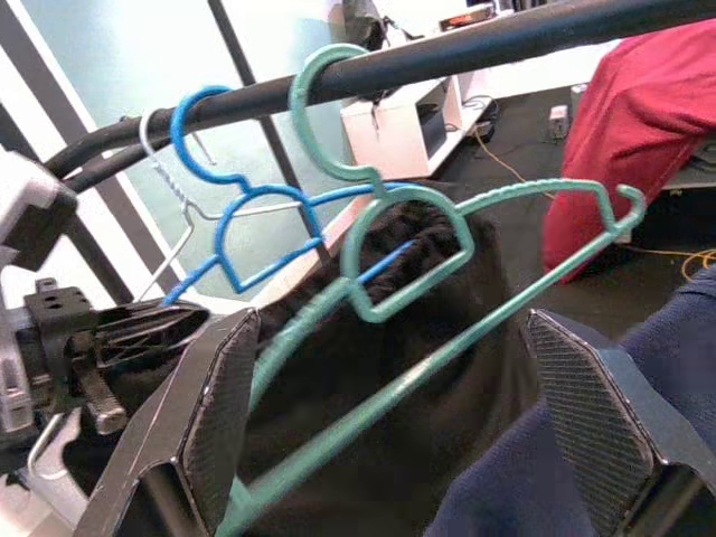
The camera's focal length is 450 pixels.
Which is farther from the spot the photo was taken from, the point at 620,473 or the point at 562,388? The point at 562,388.
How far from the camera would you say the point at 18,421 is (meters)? Approximately 0.215 m.
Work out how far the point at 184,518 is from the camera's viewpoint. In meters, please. Approximately 0.071 m.
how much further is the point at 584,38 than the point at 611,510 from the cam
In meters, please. Approximately 0.085 m.
